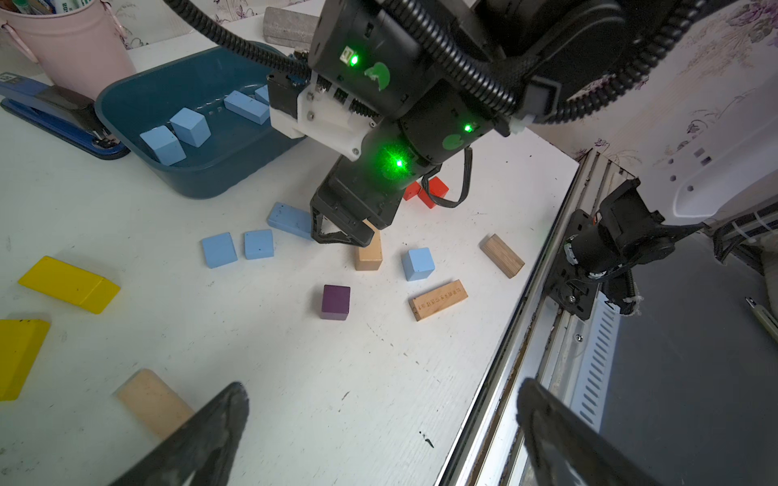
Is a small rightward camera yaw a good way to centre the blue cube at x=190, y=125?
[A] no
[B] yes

[A]

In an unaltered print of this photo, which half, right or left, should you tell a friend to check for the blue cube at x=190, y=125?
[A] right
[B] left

[B]

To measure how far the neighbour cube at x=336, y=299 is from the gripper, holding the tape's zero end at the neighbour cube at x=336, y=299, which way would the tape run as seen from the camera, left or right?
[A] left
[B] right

[B]

